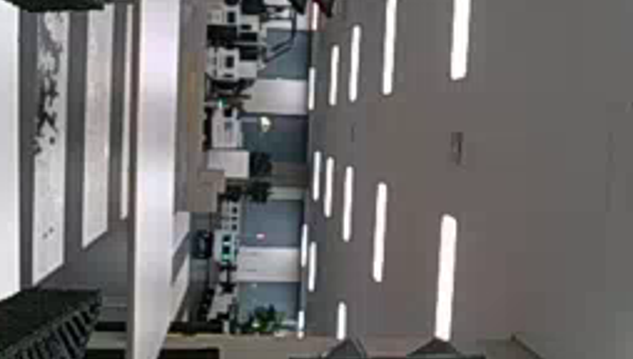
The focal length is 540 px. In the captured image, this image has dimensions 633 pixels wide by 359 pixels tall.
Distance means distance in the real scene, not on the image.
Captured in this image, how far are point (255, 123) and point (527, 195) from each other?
8859mm

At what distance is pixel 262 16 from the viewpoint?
33.198 feet

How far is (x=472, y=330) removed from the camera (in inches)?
163.45

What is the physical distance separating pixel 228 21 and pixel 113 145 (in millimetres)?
5935

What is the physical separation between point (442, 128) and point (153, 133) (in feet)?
12.686

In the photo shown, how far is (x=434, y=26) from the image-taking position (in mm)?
5218

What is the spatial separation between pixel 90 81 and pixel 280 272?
9308 mm

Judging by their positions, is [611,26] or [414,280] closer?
[611,26]

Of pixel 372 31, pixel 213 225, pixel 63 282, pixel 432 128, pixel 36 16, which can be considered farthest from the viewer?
pixel 213 225

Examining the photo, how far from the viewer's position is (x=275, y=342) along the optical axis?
3177 mm

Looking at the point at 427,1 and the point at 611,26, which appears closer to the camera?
the point at 611,26

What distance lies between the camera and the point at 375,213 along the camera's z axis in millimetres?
7315

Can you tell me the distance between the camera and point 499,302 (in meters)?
3.708

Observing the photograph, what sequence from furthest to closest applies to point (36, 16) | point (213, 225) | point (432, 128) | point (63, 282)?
point (213, 225) > point (432, 128) > point (63, 282) > point (36, 16)

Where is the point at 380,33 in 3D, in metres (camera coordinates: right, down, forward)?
(0.874, -2.030, 7.444)

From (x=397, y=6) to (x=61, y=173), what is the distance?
4856 mm

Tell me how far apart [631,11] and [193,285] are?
29.601 feet

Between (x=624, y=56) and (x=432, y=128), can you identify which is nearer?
(x=624, y=56)

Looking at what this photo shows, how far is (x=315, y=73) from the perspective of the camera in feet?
37.434

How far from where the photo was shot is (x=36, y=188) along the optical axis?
2508mm

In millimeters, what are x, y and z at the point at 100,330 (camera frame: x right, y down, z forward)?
(-1128, 787, 2820)

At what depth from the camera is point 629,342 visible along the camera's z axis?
8.062 feet

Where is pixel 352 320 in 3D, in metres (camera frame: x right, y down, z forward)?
(0.545, 2.164, 8.485)
